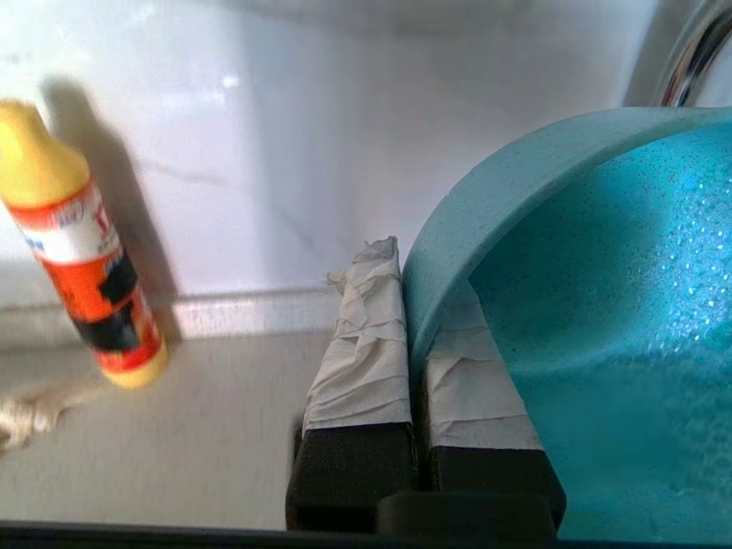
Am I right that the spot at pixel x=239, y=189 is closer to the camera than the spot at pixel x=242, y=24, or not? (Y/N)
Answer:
N
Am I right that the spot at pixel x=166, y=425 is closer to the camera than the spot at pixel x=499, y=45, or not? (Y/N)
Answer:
N
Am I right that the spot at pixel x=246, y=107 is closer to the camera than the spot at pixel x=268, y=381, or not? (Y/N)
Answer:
Y
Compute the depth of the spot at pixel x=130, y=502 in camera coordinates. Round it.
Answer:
approximately 35cm
